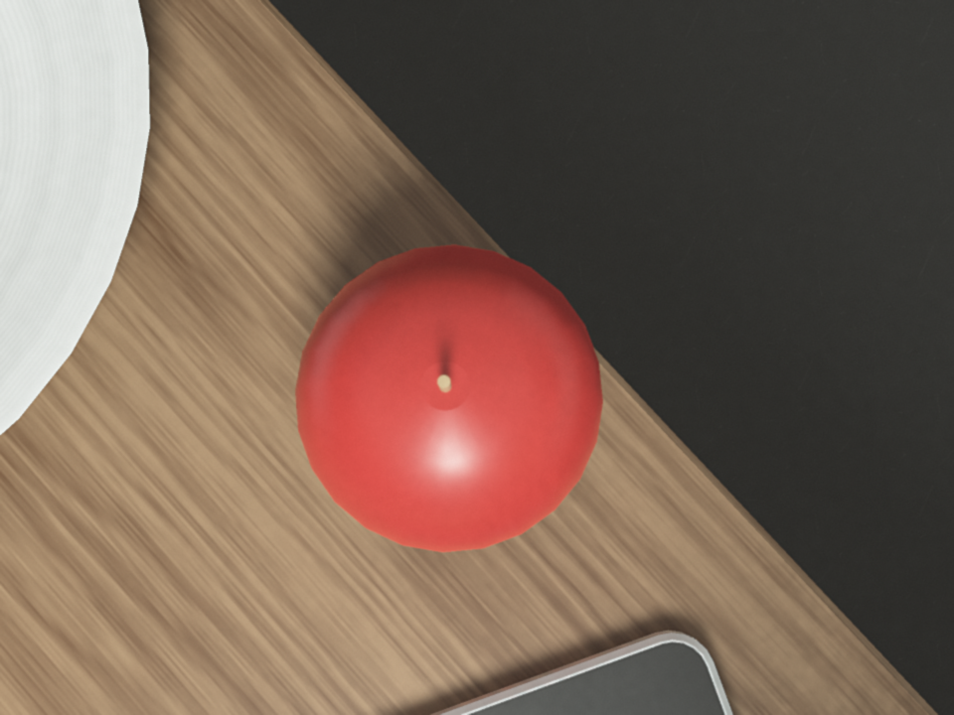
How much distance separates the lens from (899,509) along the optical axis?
47.39 inches

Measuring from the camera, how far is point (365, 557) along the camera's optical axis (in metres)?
0.305

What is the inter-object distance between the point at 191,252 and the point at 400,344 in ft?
0.304

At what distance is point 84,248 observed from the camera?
294mm

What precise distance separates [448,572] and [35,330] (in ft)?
0.390

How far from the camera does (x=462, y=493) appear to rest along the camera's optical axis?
24.8cm

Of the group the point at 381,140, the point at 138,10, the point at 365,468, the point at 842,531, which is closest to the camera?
the point at 365,468

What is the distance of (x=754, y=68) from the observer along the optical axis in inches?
49.34

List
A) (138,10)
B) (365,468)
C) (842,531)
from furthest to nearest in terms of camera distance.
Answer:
(842,531) > (138,10) > (365,468)

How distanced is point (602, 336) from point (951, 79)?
45.6 centimetres

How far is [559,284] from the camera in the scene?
1229 millimetres

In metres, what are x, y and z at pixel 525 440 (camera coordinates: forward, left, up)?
(0.248, -0.010, -0.017)

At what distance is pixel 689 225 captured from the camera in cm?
123.5

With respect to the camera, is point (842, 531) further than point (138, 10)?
Yes

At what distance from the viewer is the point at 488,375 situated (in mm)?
246

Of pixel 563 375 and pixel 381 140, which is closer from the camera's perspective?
pixel 563 375

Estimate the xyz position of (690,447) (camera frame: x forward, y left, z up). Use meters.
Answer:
(1.211, -0.216, -0.091)

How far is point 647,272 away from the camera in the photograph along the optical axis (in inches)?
48.44

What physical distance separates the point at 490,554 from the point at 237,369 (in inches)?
3.19

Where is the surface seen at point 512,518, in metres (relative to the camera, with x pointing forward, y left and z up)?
(0.258, -0.008, -0.035)

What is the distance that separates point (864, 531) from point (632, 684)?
978 millimetres

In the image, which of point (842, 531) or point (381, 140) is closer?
point (381, 140)

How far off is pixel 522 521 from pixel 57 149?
0.502 feet
